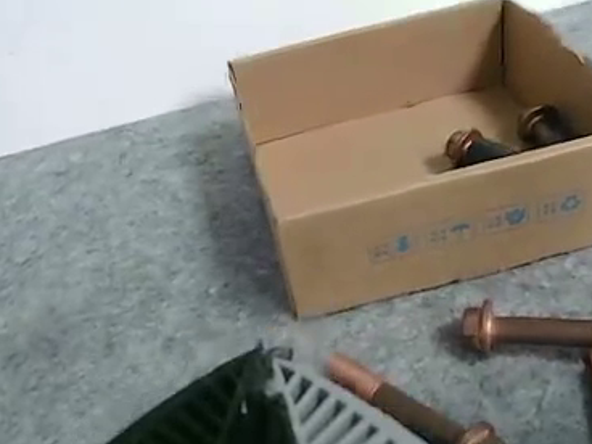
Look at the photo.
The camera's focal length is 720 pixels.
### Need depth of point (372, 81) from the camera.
39.7 cm

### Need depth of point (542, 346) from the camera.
25.6 cm

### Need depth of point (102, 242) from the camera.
36.0 cm

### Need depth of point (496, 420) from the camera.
23.5 cm

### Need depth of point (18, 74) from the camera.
43.3 cm

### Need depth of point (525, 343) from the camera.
25.1 cm

